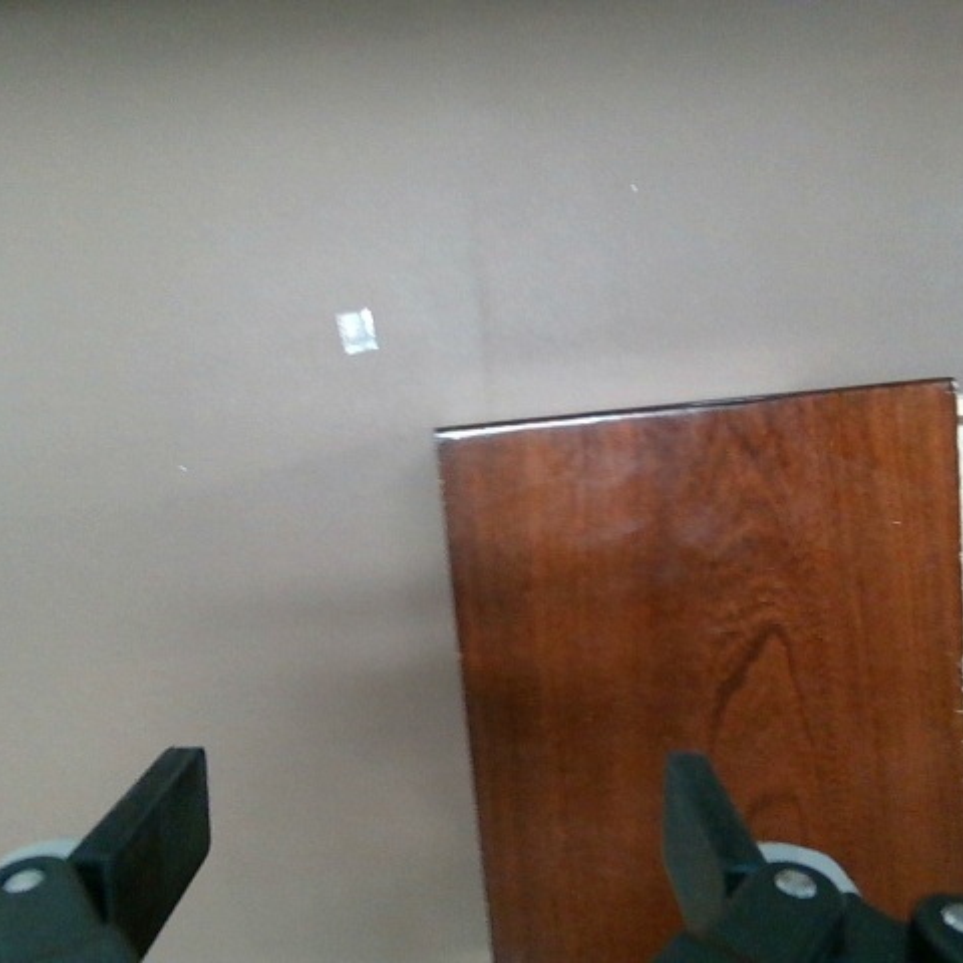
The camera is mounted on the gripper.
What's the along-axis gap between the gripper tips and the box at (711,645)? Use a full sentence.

Depth-wise, along the approach, the box at (711,645) lies in front of the fingers by 21.8 cm.

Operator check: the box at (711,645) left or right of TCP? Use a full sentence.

To line up with the box at (711,645), the gripper must shift right.

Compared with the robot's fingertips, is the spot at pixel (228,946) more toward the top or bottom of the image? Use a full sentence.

The spot at pixel (228,946) is closer to the bottom edge than the robot's fingertips.

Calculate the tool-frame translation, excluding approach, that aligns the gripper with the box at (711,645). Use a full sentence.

The sideways and vertical offset from the gripper's axis to the box at (711,645) is 12.7 cm right and 3.4 cm down.

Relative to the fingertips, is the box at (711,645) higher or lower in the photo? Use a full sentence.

In the photo, the box at (711,645) appears higher than the fingertips.

